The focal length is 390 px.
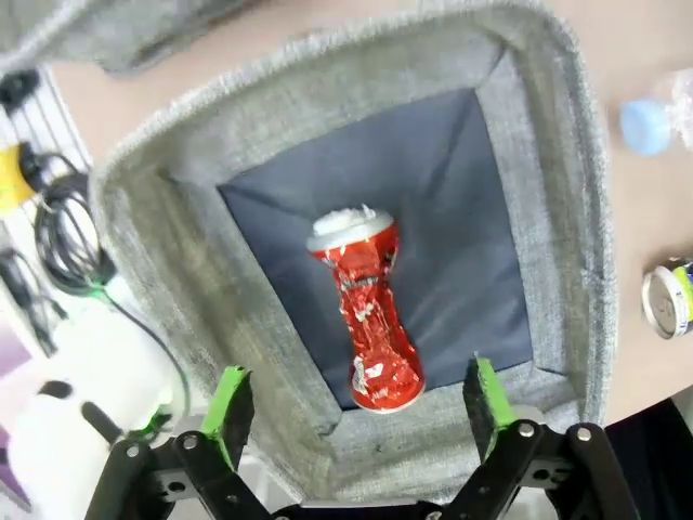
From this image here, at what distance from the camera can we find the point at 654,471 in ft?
1.476

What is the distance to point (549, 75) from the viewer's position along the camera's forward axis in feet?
0.463

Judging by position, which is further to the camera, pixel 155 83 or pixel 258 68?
pixel 155 83

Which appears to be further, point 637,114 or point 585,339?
point 585,339

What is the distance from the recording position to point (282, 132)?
0.681 feet

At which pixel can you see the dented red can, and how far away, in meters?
[367, 323], 0.214 meters

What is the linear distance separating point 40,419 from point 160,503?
344 mm

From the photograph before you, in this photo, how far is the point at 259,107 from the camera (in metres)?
0.197

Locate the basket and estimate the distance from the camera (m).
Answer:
(153, 222), 0.191 m

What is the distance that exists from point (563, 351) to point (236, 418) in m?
0.245

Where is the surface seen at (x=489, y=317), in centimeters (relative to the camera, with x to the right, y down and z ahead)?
(9.8, 3.5, 25.8)

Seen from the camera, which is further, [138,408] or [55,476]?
[138,408]

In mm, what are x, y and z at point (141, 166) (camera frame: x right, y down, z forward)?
(-110, -54, 185)

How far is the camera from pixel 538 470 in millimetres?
89

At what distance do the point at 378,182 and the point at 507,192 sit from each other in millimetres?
76

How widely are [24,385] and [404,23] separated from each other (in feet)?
2.184

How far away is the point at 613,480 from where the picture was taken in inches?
2.63

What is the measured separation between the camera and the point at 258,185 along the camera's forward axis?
0.740 feet

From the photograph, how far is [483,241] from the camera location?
0.232m
